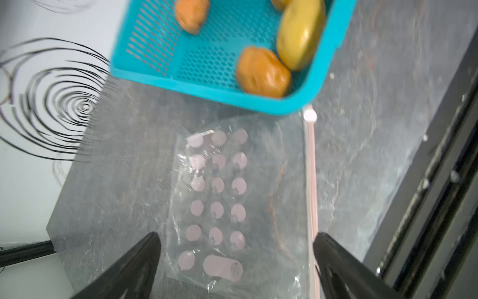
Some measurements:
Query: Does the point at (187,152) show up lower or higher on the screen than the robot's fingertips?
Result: higher
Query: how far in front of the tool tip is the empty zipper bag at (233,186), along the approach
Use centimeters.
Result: 15.4 cm
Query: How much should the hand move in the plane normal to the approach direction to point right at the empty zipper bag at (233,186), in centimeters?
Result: left by 0.7 cm / down by 8.1 cm
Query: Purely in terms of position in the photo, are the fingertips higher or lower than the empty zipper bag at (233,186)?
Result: lower
